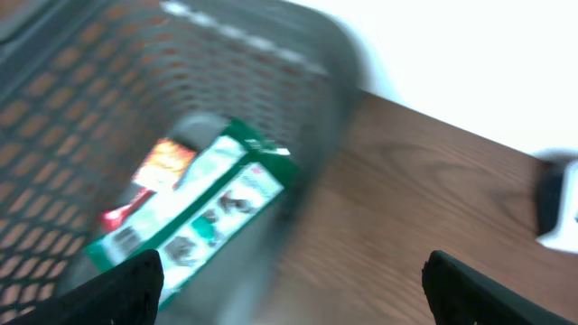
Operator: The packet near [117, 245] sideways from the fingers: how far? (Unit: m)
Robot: Left 0.244 metres
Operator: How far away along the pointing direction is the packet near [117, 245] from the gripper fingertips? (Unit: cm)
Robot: 24.6 centimetres
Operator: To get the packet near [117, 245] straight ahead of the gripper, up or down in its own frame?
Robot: Down
